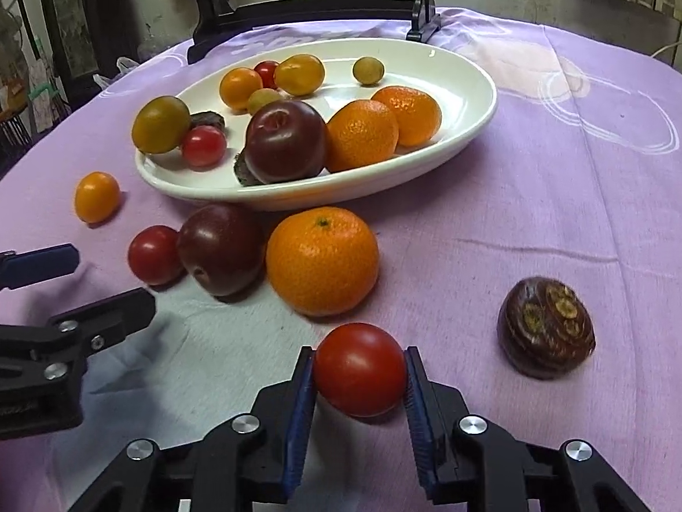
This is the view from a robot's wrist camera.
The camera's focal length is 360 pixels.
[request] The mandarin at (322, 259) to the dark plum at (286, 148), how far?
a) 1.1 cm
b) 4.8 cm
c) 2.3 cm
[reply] b
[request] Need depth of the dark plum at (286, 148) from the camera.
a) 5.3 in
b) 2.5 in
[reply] a
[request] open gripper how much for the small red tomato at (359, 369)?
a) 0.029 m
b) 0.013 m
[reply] a
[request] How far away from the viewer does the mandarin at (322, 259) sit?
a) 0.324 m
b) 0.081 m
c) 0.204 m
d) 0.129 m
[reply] d
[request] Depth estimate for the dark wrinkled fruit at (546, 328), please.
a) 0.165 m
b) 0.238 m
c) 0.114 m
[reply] c
